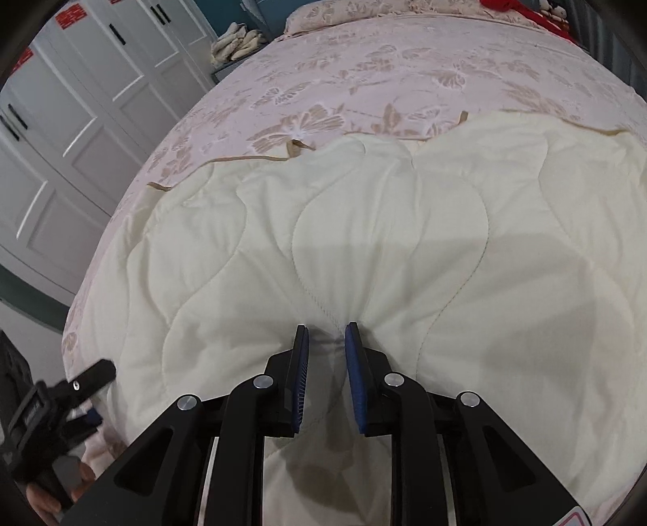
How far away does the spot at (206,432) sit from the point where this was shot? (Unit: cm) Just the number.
5.7
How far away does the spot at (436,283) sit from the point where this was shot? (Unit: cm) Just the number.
11.1
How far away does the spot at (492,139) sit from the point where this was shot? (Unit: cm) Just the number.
13.1
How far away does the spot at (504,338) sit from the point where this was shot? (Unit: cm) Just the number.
8.9
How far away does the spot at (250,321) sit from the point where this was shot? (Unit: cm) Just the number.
12.8
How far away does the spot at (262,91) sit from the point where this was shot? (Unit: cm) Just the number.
43.4
